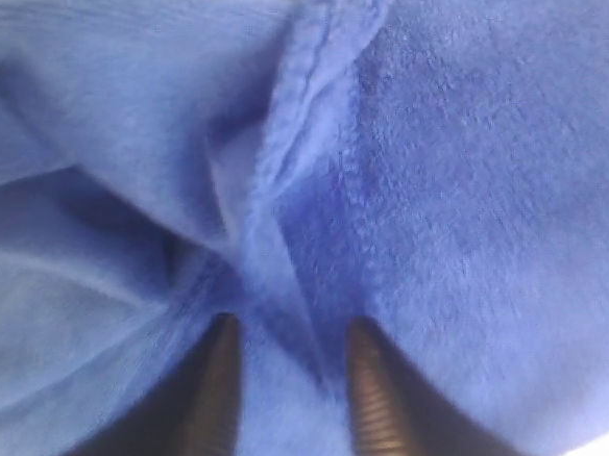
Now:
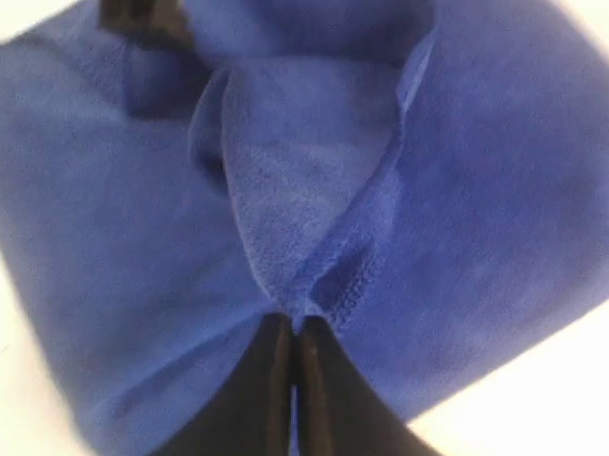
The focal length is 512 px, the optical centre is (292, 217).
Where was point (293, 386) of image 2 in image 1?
on the gripper
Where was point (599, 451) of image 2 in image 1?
out of view
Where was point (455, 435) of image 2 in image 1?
out of view
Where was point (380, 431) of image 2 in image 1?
on the gripper
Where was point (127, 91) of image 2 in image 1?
out of view
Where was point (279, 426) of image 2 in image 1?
on the gripper
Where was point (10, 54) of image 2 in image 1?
out of view
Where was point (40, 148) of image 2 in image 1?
out of view
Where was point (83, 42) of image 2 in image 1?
out of view
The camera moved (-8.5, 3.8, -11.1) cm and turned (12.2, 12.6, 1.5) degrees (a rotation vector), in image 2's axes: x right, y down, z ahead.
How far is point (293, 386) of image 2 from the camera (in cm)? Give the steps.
Match in image 1: it moves with the camera, so can't triangulate
Depth ≈ 10.1 cm
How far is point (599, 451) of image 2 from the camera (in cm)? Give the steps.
Match in image 1: out of view, so can't triangulate
Depth ≈ 21.8 cm
